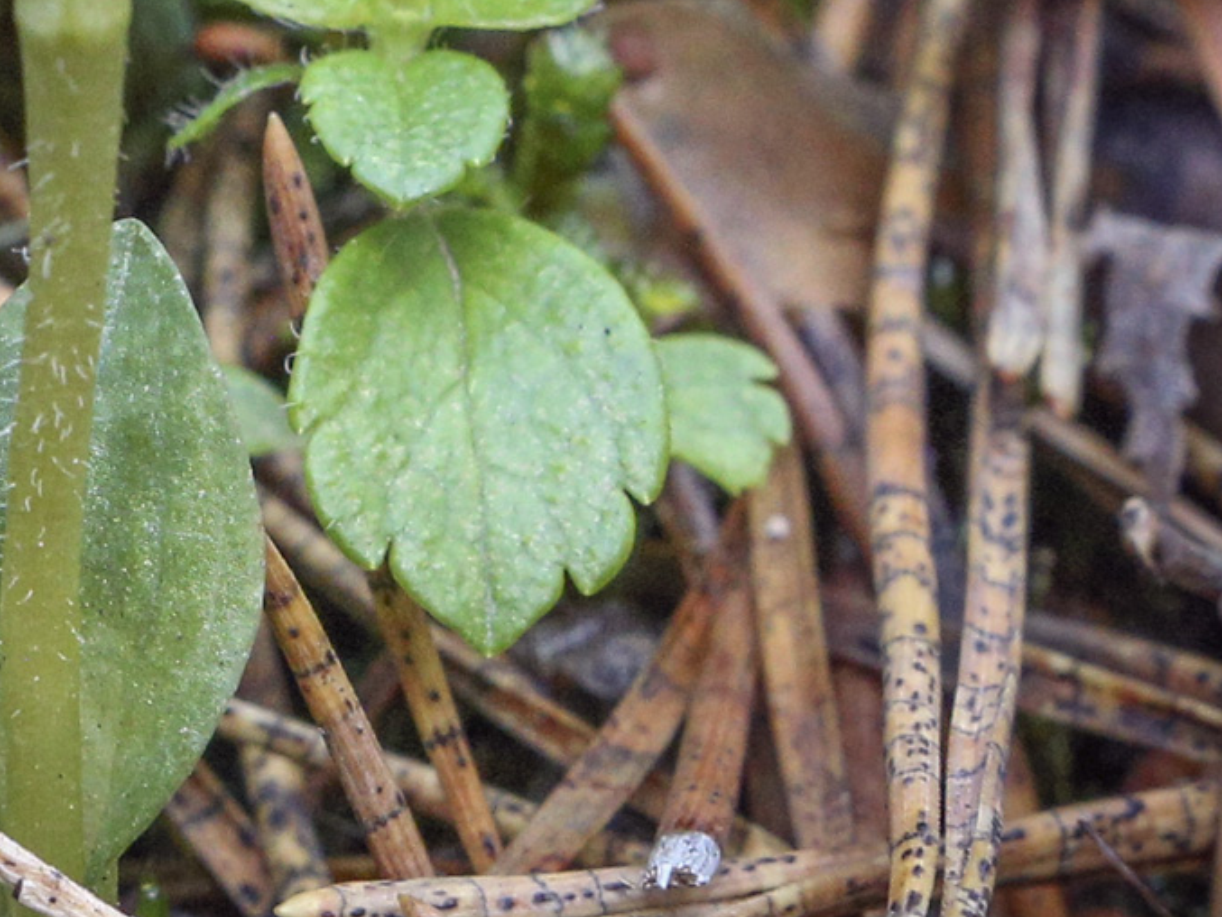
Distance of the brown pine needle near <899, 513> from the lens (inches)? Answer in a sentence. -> Along the camera's viewing axis, the brown pine needle near <899, 513> is 3.8in out.
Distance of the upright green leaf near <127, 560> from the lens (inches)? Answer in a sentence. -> Along the camera's viewing axis, the upright green leaf near <127, 560> is 3.5in out.
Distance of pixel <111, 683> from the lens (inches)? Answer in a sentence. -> Along the camera's viewing axis, pixel <111, 683> is 3.5in out.
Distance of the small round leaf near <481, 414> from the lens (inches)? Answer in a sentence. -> Along the camera's viewing axis, the small round leaf near <481, 414> is 3.5in out.
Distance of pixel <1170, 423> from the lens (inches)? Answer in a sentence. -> Along the camera's viewing axis, pixel <1170, 423> is 3.9in out.
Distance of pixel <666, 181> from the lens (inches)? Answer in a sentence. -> Along the camera's viewing axis, pixel <666, 181> is 4.2in out.
